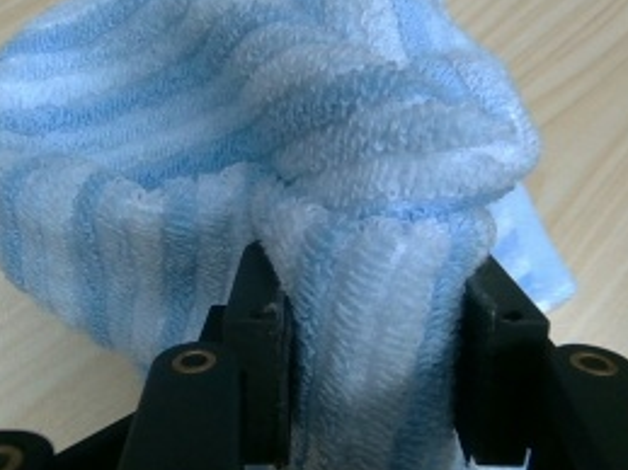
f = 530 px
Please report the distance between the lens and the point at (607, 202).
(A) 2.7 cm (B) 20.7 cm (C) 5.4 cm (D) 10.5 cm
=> B
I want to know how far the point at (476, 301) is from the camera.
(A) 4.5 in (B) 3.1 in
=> B
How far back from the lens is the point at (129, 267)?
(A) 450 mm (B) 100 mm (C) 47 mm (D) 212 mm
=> B
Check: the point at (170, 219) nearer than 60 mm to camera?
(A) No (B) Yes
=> A
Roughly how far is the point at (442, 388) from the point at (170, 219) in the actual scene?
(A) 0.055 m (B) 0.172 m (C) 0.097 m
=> A
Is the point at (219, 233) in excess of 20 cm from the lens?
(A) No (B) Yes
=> A
